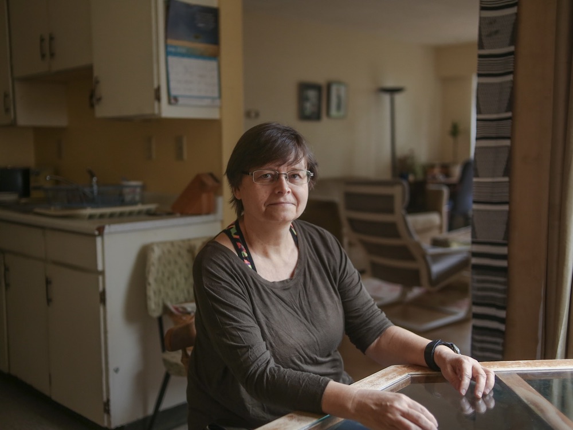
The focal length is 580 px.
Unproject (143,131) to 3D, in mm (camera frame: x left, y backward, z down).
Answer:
(743, -3002, -437)

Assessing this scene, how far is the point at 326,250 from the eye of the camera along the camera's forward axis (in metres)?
1.54

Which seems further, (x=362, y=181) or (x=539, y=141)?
(x=362, y=181)

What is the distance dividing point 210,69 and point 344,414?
183cm

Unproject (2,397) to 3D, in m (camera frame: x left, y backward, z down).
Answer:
(1.39, -2.81, 0.89)

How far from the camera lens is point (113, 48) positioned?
8.46 ft

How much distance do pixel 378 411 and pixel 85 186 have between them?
6.90 feet

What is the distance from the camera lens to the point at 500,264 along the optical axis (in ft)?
6.36

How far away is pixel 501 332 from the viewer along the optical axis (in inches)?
77.2

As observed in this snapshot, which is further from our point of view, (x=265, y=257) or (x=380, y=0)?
(x=380, y=0)

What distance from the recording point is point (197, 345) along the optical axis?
1437 mm

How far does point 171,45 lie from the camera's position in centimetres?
240

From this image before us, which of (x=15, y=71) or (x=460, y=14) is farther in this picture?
(x=460, y=14)

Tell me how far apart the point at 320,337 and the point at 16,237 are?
6.28 ft

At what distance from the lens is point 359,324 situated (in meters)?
1.52

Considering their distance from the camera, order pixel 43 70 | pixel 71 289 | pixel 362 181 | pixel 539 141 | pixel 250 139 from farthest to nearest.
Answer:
pixel 362 181 > pixel 43 70 > pixel 71 289 > pixel 539 141 > pixel 250 139

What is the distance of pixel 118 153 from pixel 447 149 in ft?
19.0

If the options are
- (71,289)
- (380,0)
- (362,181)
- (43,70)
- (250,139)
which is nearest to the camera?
(250,139)

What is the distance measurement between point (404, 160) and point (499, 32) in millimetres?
5464

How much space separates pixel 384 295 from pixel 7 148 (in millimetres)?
2939

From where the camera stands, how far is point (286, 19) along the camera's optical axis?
5758 mm

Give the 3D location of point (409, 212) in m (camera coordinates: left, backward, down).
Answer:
(-1.40, -6.56, -0.02)

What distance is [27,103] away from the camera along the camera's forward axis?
349 cm
